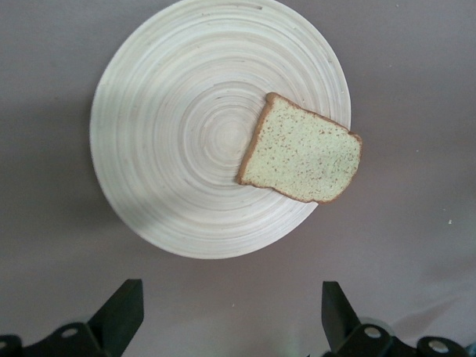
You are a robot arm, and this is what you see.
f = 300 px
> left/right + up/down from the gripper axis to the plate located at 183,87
left 6.2 cm / up 13.7 cm
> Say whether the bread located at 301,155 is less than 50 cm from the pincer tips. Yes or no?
yes
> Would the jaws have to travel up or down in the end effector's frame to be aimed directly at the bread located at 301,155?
up
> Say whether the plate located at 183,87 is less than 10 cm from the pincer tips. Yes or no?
no
